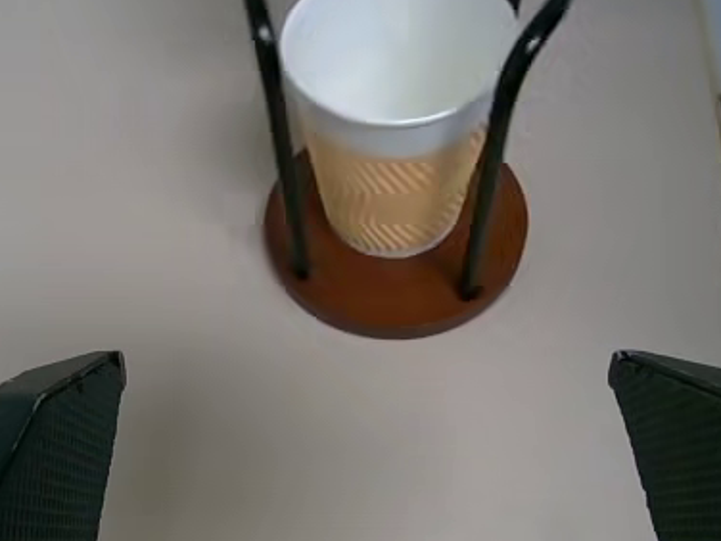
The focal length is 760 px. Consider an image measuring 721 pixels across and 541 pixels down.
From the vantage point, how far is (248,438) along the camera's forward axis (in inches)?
11.00

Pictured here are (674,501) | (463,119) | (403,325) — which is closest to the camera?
(674,501)

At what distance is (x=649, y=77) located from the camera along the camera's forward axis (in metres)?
0.362

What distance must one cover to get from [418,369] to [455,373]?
0.014m

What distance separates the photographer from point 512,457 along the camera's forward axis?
275mm

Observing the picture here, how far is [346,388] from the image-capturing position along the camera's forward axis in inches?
11.41

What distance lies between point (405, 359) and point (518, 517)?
0.071 m

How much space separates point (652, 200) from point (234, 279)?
17.7 centimetres

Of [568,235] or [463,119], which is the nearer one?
[463,119]

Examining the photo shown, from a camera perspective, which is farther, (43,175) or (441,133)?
(43,175)

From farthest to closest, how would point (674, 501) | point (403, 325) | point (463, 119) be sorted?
point (403, 325), point (463, 119), point (674, 501)

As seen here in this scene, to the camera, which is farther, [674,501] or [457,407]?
[457,407]

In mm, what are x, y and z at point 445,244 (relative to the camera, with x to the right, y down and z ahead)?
(34, -10, 311)

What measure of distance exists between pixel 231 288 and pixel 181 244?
3.2 cm

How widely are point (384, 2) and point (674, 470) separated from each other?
0.667 feet

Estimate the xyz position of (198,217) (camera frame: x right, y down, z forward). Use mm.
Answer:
(-72, -23, 331)

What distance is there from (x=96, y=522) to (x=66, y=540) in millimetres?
11

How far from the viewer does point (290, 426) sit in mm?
282

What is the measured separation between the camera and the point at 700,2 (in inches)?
15.16

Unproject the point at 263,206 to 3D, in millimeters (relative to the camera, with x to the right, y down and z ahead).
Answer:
(-43, -28, 333)

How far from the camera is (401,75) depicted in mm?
269

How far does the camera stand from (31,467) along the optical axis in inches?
2.73

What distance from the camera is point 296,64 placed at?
0.801 feet
